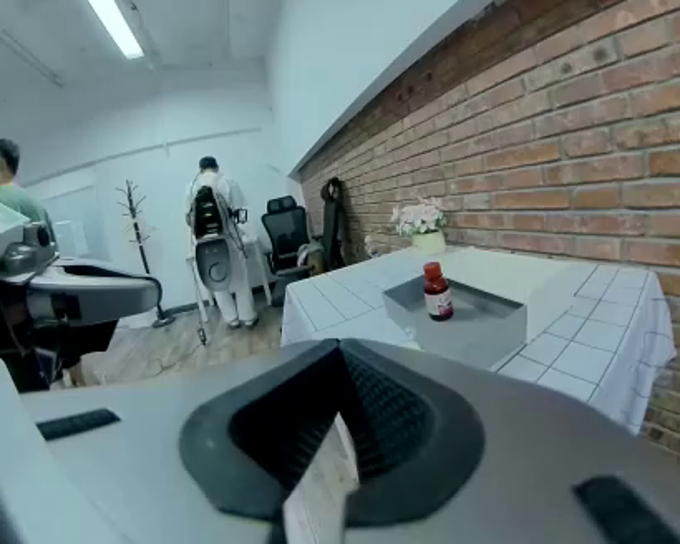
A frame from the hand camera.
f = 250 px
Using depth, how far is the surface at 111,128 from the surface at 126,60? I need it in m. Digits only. 1.02
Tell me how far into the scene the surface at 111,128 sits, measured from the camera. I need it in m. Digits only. 2.27
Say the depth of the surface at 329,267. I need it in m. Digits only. 1.76
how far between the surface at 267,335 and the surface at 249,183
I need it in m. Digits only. 1.97
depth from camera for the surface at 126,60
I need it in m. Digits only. 2.00
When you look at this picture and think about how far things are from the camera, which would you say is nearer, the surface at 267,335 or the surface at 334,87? surface at 334,87
